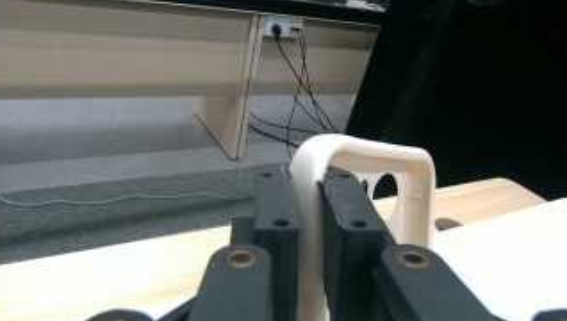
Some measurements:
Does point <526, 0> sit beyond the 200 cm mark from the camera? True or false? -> False
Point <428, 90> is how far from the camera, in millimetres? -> 1442 mm.
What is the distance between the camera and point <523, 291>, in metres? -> The camera is 0.411 m from point <523, 291>.
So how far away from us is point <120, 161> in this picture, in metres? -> Its depth is about 1.696 m.
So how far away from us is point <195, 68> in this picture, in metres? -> 1.568 m.
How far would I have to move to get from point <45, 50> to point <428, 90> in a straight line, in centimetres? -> Estimated: 136.2 cm.
